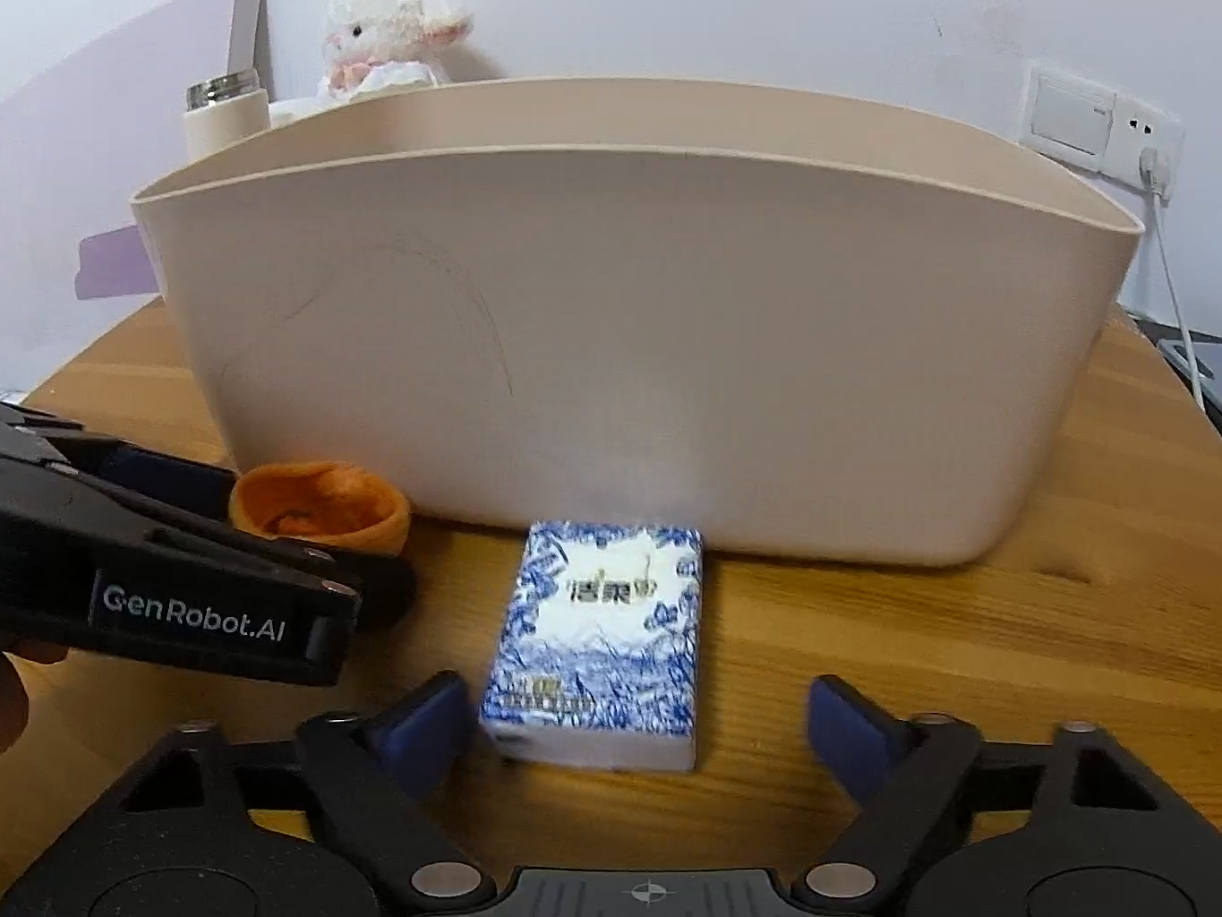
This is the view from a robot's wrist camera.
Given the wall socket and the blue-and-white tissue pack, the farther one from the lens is the wall socket.
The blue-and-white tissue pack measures 4.7 cm across.
